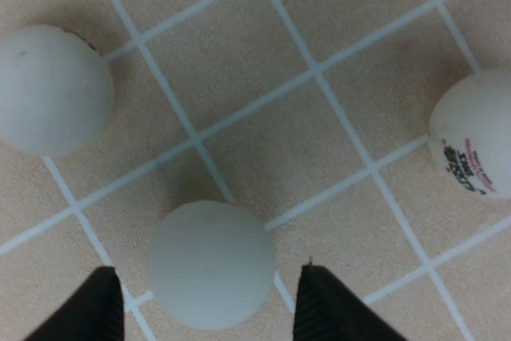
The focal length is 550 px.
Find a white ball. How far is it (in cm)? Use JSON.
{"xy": [43, 78], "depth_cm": 15.5}
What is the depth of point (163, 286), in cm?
16.3
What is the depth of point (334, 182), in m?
0.192
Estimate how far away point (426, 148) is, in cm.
19.2
